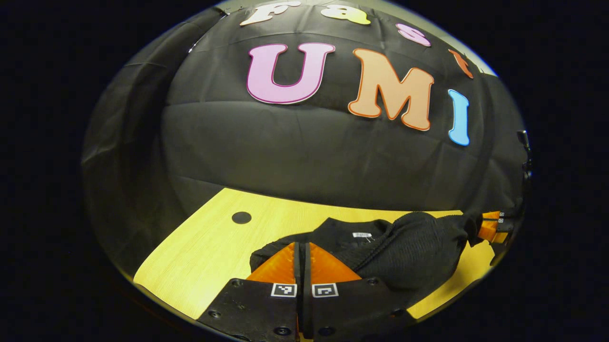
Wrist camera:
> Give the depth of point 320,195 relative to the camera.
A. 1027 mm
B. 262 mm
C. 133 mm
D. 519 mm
D
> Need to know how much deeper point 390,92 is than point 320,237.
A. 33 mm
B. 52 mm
B
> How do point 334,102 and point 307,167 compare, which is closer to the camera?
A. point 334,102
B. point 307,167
A
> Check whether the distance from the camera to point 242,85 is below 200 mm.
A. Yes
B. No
B
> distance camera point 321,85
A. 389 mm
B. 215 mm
A
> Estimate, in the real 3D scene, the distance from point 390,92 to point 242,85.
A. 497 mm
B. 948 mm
A
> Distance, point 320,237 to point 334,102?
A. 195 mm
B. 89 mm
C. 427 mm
C
